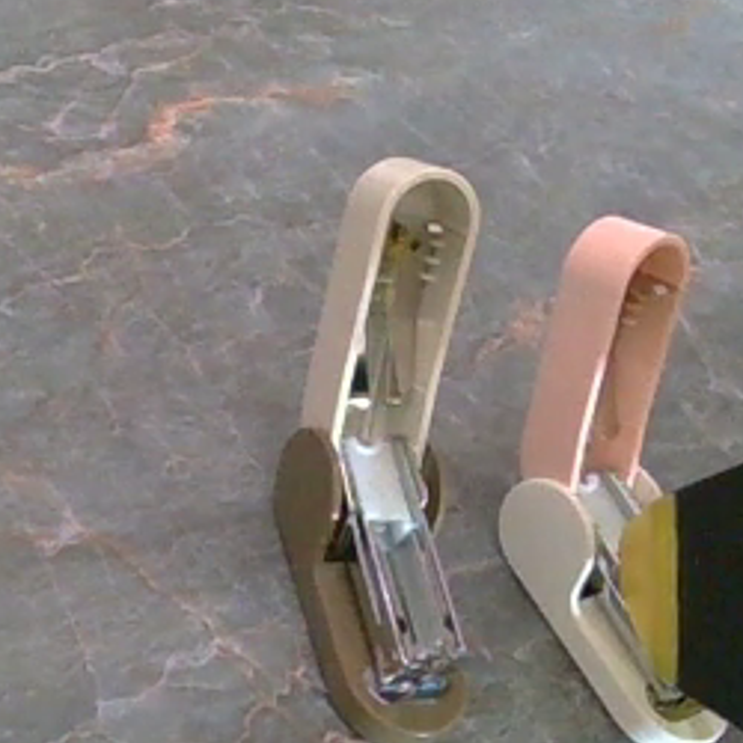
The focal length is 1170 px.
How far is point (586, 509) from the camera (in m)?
0.246
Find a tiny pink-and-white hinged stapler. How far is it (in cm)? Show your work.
Pixel: (575, 500)
Edges: (583, 231), (618, 723)
Span in pixels = √((618 - 583)² + (723 - 231)²) = 493 px
True span ≈ 10.3 cm
Depth = focal length × true span / span in pixels = 1170 × 10.3 / 493 = 24.4 cm
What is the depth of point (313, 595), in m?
0.234
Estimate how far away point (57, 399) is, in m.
0.250
